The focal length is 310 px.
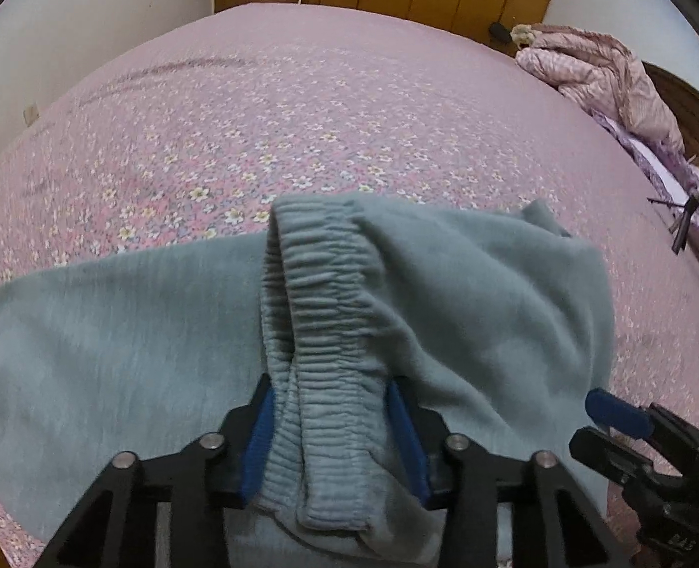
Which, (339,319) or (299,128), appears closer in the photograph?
(339,319)

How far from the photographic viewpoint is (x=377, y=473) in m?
0.10

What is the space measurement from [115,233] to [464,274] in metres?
0.19

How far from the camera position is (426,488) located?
2.41 inches

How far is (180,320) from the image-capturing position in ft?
0.41

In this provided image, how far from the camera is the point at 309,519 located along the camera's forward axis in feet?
0.28

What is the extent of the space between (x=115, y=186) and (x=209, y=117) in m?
0.11

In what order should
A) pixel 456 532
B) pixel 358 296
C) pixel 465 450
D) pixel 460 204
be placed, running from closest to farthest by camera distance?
pixel 456 532, pixel 465 450, pixel 358 296, pixel 460 204

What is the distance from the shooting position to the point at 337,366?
0.11 meters

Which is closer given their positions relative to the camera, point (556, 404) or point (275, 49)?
point (556, 404)

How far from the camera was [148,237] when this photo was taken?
0.490 feet

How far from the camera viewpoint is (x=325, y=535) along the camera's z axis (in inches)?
3.45

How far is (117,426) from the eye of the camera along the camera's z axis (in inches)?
3.71

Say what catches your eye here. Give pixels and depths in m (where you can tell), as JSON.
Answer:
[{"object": "bunched elastic waistband", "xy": [330, 314], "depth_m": 0.106}, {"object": "crumpled pink quilt", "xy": [603, 80]}, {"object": "pink flowered bedsheet", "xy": [295, 115], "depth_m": 0.243}]

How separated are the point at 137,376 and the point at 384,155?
0.22 metres

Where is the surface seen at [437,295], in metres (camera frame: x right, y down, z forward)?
(0.032, 0.004, 0.109)

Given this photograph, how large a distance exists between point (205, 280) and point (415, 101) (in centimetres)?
31.3

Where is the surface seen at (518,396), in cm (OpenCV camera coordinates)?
(7.4, 4.7, 11.2)
